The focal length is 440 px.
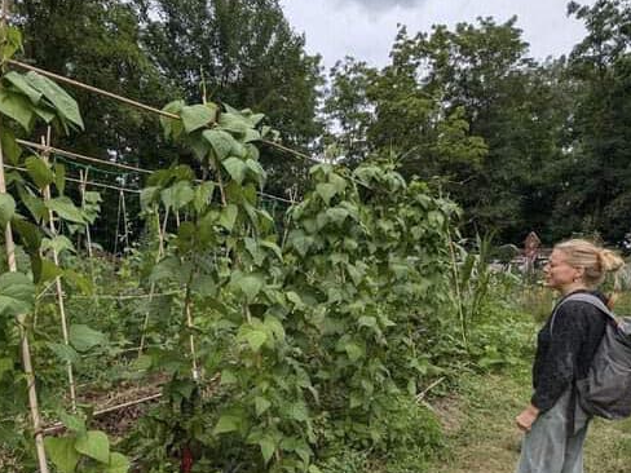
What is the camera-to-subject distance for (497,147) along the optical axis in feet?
82.2

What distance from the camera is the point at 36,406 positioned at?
3.66ft

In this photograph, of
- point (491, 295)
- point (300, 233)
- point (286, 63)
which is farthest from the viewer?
point (286, 63)

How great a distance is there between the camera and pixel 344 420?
8.42 ft

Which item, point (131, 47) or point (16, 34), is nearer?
point (16, 34)

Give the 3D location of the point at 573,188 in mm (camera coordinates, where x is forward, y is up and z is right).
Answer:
(22954, 2272, 12912)

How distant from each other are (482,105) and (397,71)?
5.52m

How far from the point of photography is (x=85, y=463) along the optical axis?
4.09 feet

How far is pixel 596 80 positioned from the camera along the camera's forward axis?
2373cm

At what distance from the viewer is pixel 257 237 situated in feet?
6.08

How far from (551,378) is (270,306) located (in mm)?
1131

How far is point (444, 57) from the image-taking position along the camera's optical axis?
24.5 m

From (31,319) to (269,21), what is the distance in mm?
19156

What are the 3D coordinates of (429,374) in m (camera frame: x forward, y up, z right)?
(3.71, -1.21, 0.98)

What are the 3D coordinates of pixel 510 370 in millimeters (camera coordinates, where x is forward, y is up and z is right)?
(4298, -1348, 1914)

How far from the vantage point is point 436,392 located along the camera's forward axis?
11.7ft

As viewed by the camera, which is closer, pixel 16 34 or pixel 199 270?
pixel 16 34

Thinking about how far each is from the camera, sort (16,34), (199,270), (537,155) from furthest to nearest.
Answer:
(537,155) → (199,270) → (16,34)

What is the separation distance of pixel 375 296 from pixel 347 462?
1075 millimetres

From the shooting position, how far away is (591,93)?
77.9 feet

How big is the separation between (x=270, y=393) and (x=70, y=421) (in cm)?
84

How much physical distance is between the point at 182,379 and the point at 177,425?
23cm

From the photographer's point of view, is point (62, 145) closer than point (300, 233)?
No
